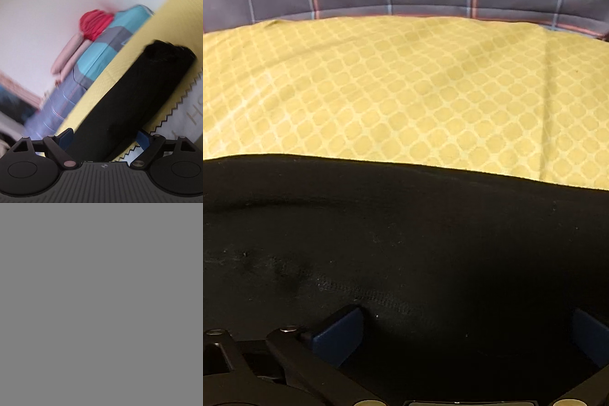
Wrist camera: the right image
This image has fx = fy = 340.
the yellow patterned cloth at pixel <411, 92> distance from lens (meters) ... 0.19
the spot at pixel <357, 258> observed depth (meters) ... 0.15
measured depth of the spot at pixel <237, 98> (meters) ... 0.21
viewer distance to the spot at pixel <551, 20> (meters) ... 0.54
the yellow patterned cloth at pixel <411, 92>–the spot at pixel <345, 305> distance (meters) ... 0.13
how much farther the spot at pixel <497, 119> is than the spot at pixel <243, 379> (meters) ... 0.11
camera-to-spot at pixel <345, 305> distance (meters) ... 0.14
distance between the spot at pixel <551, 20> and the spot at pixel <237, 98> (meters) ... 0.58
